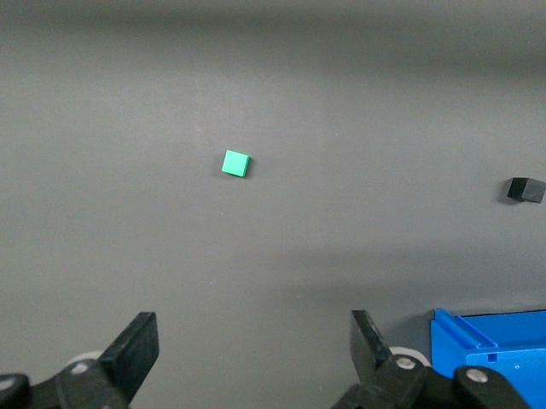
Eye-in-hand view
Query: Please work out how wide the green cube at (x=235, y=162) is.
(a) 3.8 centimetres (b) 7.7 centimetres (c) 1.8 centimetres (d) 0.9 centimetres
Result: (a) 3.8 centimetres
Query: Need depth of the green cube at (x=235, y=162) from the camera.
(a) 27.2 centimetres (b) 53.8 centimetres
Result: (b) 53.8 centimetres
